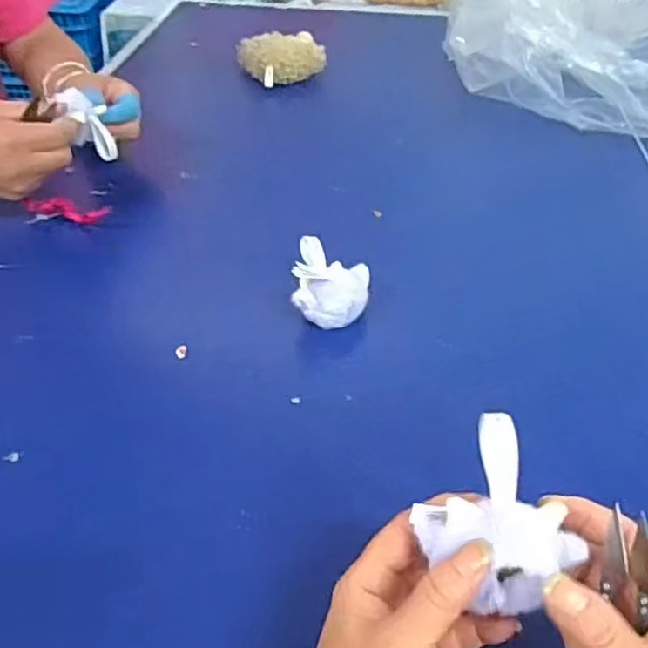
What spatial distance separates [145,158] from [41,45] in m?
0.268

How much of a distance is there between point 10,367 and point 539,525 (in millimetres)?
412

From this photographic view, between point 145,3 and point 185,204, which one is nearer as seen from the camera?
point 185,204

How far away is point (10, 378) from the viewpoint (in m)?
0.501

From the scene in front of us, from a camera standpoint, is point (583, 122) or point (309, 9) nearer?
point (583, 122)

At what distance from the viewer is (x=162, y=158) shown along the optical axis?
31.79 inches

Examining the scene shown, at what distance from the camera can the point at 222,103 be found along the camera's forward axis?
0.929 m

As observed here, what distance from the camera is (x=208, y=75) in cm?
98.4

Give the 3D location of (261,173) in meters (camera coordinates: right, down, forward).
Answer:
(-0.075, -0.182, 0.799)

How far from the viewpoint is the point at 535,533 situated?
28.0cm

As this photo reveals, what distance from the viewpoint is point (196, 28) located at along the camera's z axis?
3.690 feet

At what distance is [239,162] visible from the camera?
81.2cm

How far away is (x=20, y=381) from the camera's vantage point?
1.640 ft

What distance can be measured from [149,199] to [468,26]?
0.563 metres

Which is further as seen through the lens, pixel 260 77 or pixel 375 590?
pixel 260 77

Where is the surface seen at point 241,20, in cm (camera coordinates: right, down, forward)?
(-14.5, -54.4, 119.4)

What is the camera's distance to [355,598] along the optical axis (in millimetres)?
283

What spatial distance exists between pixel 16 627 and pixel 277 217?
46.4 cm

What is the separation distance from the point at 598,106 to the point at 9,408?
767 mm

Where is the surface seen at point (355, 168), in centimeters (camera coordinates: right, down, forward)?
(4.2, -19.8, 83.0)

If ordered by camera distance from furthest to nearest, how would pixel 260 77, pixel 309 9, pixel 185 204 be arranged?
pixel 309 9
pixel 260 77
pixel 185 204

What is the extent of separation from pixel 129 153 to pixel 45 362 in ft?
1.236

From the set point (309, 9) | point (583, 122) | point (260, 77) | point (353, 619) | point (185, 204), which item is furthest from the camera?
point (309, 9)
